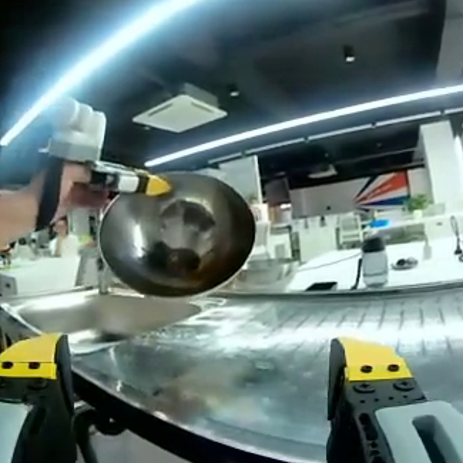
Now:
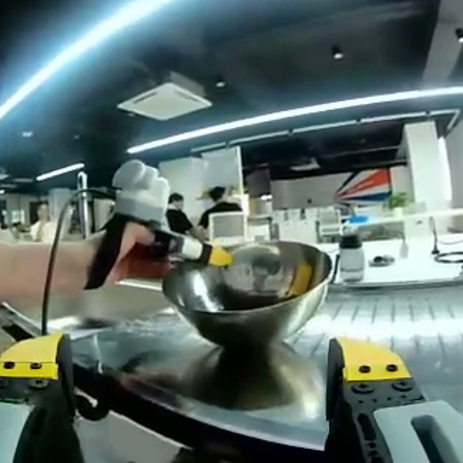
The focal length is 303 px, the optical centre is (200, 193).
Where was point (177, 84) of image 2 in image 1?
[191, 95]
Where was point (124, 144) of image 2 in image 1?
[142, 158]
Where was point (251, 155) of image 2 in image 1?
[268, 164]
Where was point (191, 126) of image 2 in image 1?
[207, 137]
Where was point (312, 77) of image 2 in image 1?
[325, 82]
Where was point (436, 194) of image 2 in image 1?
[455, 194]
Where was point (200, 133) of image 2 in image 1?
[216, 143]
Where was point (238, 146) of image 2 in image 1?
[255, 155]
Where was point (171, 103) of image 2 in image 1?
[187, 114]
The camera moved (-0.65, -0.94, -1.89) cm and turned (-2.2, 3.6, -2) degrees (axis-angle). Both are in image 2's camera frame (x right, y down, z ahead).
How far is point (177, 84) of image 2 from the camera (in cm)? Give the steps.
Same point in image 1: (191, 95)
Lens distortion: too large to triangulate
Depth ≈ 337.5 cm
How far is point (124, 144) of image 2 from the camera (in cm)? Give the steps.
Same point in image 1: (142, 158)
Lens distortion: small
Without the rotation = (142, 158) rotated by (2.2, -3.6, 2) degrees = (123, 143)
Shift in x = 123 − 124 = -1 px, too small to triangulate
Depth ≈ 522.3 cm
